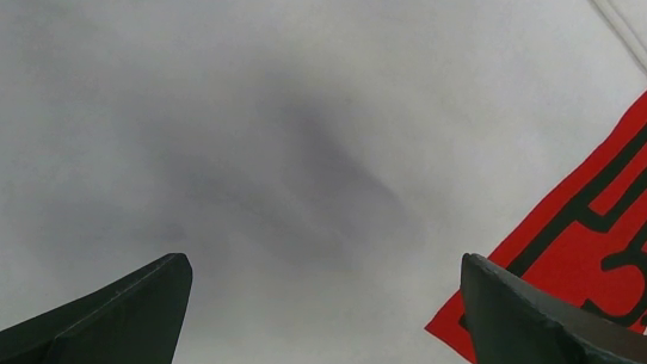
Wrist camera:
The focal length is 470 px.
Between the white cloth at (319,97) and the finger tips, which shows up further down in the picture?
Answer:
The finger tips.
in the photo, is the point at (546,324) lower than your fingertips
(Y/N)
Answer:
Y.
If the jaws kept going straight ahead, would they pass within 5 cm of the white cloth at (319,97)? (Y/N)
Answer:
Y.
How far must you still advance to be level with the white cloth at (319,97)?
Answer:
4.7 cm.
